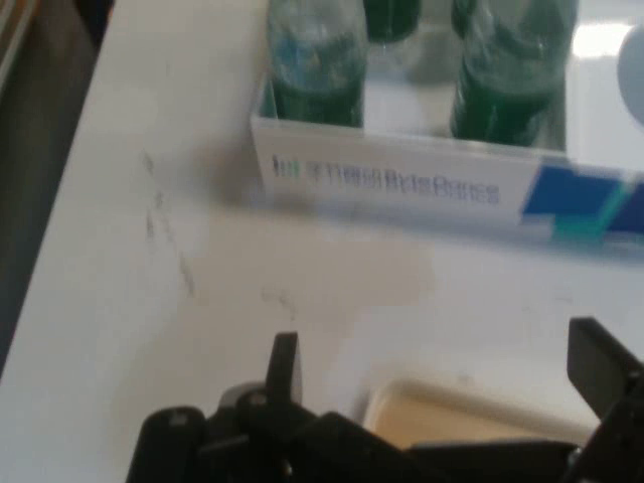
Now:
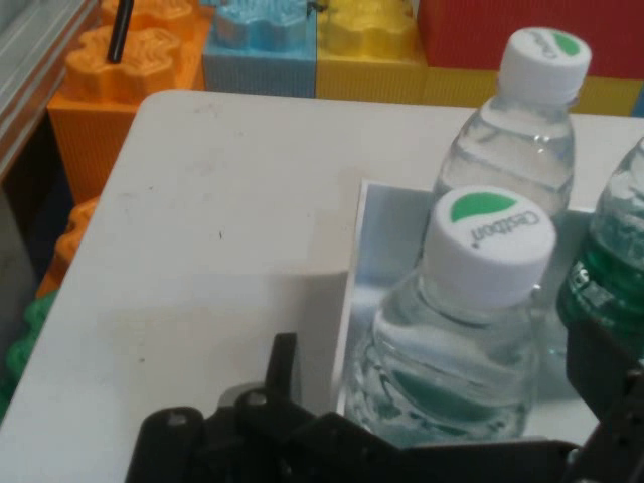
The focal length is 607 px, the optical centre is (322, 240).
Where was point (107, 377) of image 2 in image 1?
[145, 82]
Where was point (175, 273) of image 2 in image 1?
[186, 15]
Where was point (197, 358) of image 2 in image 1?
[204, 70]
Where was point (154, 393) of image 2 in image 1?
[176, 91]
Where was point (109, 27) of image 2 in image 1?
out of view
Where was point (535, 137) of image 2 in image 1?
out of view
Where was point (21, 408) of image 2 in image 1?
[94, 100]
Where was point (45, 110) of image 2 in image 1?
out of view
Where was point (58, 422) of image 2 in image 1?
[118, 107]
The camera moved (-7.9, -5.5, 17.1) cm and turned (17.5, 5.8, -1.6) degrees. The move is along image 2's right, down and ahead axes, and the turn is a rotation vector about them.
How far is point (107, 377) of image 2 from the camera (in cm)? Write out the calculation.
Match in image 1: (145, 82)
Lens distortion: small
With the camera's turn undone = (145, 82) rotated by (-17.5, -5.8, 1.6) degrees = (85, 263)
Shift in y = 263 - 377 = -114 px
Pixels from centre = 263 - 240 = 23 px
Depth = (focal length · move down - pixels from centre · move ahead) / shift = (607 · (-5.5) - 23 · 17.1) / (-114) = (-3338.5 - 393.3) / (-114) = -3731.8 / (-114) = 32.7 cm
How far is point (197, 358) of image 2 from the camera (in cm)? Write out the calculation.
Match in image 1: (204, 70)
Lens distortion: small
With the camera's turn undone = (204, 70) rotated by (-17.5, -5.8, 1.6) degrees = (146, 254)
Shift in y = 254 - 358 = -104 px
Pixels from centre = 254 - 240 = 14 px
Depth = (focal length · move down - pixels from centre · move ahead) / shift = (607 · (-5.5) - 14 · 17.1) / (-104) = (-3338.5 - 239.4) / (-104) = -3577.9 / (-104) = 34.4 cm
